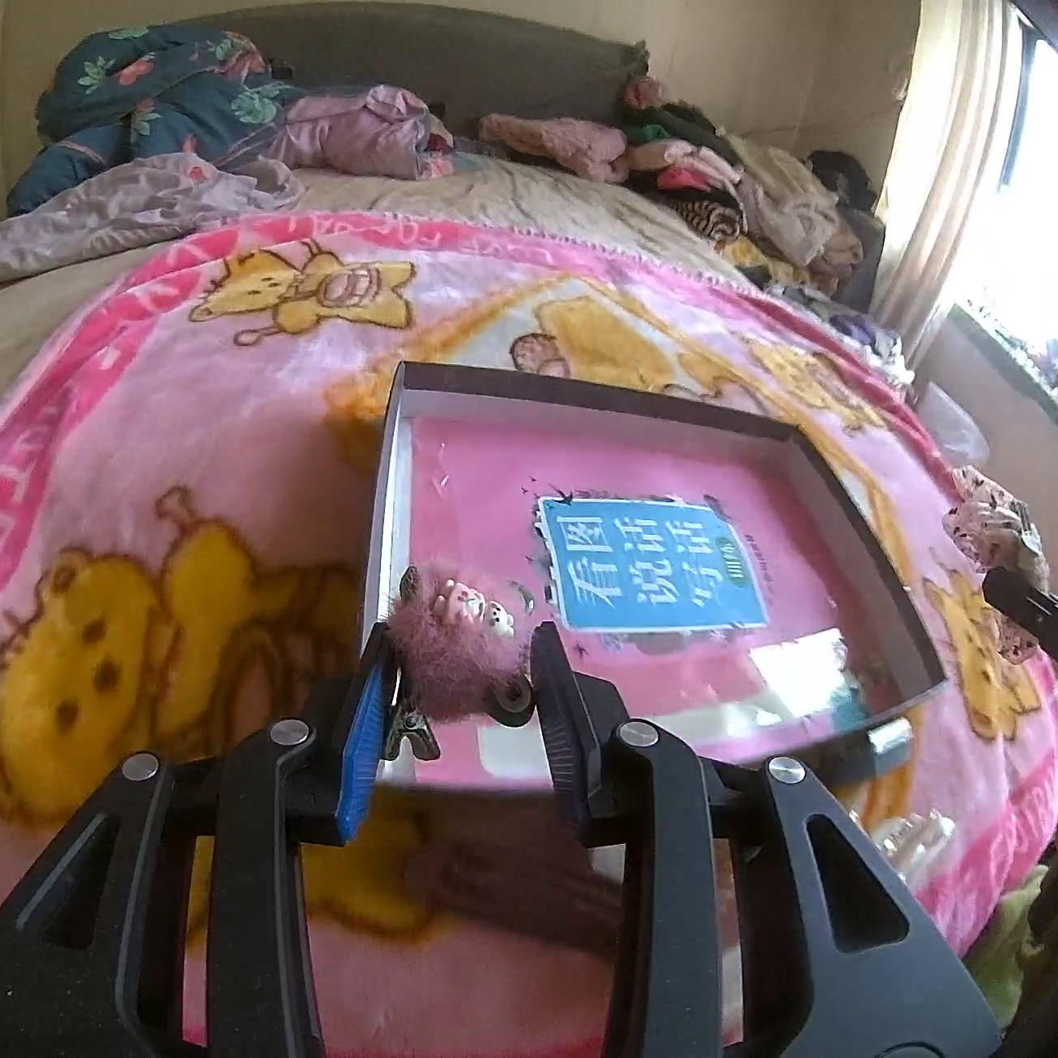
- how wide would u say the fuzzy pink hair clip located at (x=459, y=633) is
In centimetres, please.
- 2.9 centimetres, roughly.
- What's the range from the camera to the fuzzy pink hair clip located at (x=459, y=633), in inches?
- 4.1 inches, roughly.
